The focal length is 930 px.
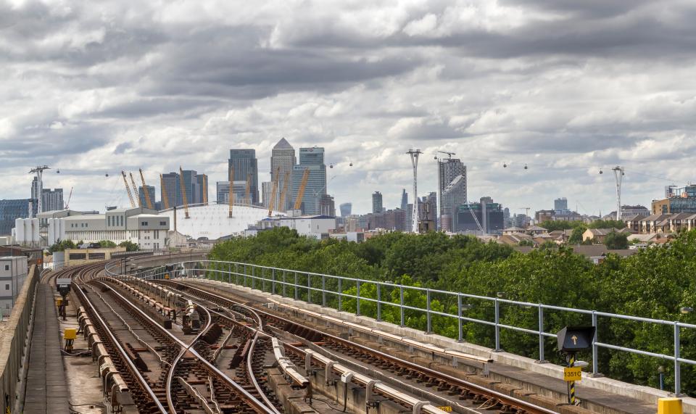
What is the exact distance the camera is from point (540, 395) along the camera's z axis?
1513cm

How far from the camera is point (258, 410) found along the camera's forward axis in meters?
15.5

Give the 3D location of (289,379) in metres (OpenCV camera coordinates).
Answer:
(-1.14, 3.36, 18.08)

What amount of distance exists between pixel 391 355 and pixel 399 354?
6.9 inches

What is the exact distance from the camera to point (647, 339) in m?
44.1

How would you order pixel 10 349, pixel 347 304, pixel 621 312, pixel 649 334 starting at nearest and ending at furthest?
pixel 10 349, pixel 649 334, pixel 621 312, pixel 347 304

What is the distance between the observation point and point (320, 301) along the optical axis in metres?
76.4

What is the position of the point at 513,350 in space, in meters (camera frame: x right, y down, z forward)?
(9.18, 7.96, 51.50)

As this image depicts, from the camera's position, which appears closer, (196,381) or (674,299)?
(196,381)

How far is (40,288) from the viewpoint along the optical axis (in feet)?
205

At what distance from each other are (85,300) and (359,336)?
23.3 metres

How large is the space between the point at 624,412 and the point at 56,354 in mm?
16156

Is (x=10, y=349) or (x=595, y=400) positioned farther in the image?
(x=10, y=349)

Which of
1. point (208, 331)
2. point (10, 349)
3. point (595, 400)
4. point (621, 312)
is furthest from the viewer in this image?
point (621, 312)

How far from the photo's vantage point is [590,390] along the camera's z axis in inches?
581

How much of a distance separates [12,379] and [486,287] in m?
52.9

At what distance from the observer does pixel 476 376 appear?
17.4m

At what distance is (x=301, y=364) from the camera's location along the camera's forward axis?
21000 mm

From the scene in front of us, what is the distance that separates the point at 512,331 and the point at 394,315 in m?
17.8

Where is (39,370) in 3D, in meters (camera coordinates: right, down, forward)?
(-7.03, 3.74, 21.19)

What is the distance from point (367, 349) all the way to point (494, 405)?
7293mm

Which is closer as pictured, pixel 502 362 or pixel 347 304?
pixel 502 362

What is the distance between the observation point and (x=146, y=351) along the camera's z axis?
81.3 ft
